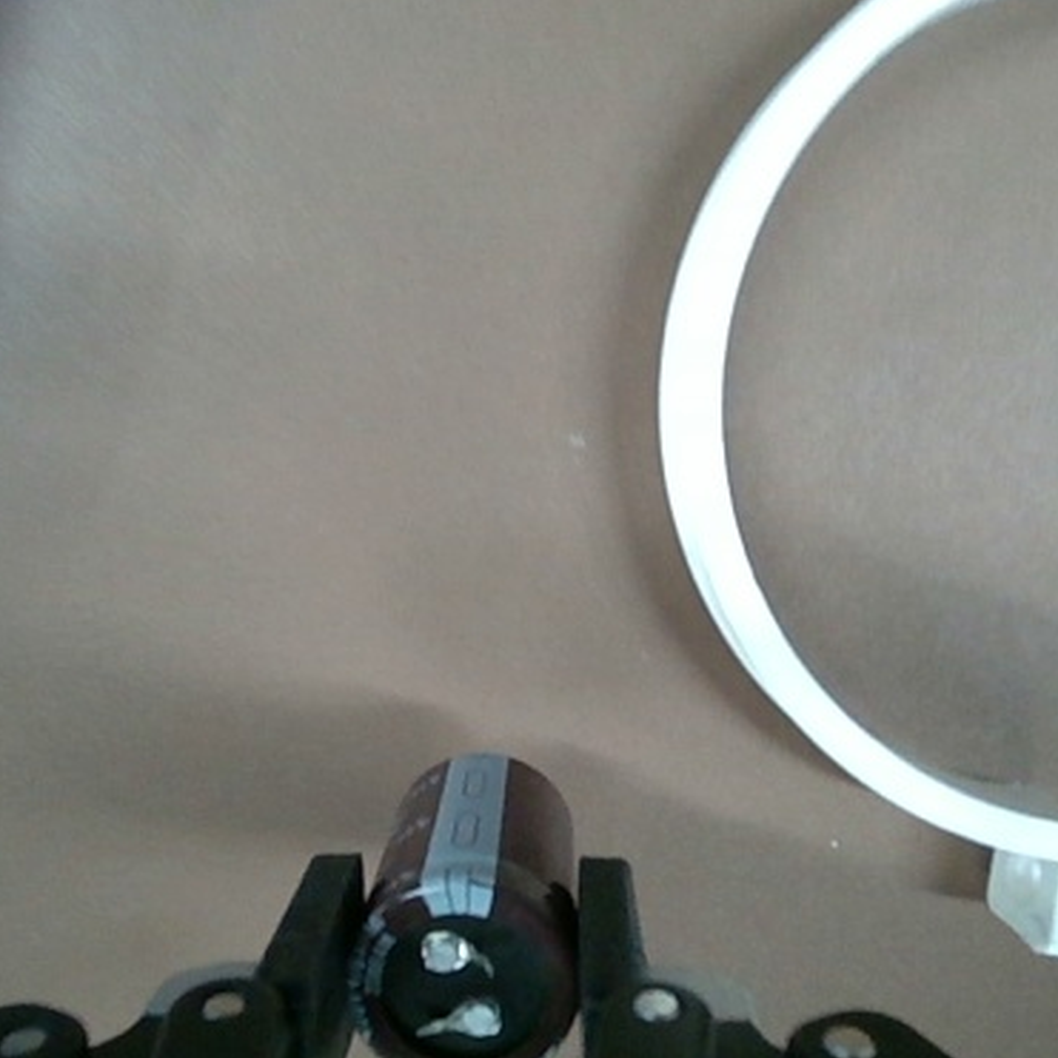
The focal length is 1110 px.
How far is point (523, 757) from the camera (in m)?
0.212
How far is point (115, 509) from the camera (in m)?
0.201
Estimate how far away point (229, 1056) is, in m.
0.108
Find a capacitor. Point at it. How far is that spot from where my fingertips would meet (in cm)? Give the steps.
Where the fingertips would meet: at (467, 963), depth ≈ 16.4 cm
Capacitor: at (466, 948), depth ≈ 13.6 cm
Ahead = object depth - fingertip depth = 13.6 - 16.4 = -2.8 cm
Right of the fingertips ≈ 0.2 cm
Down from the fingertips ≈ -1.3 cm
Distance = √(ahead² + right² + down²) = √((-2.8)² + 0.2² + (-1.3)²) = 3.1 cm
